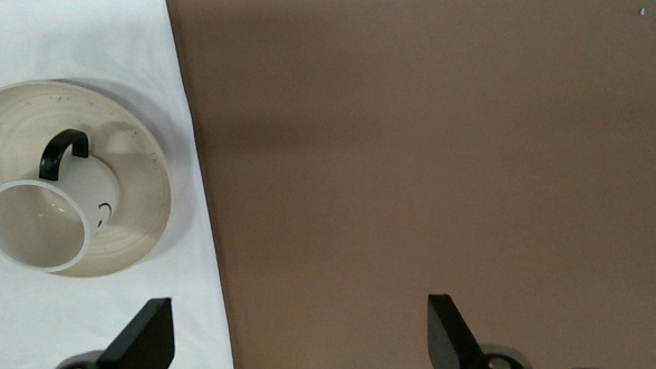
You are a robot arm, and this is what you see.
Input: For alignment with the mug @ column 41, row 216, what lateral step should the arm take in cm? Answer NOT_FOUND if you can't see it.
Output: 29.6 to the left
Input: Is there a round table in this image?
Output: no
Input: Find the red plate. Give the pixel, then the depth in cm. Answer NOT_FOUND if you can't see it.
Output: NOT_FOUND
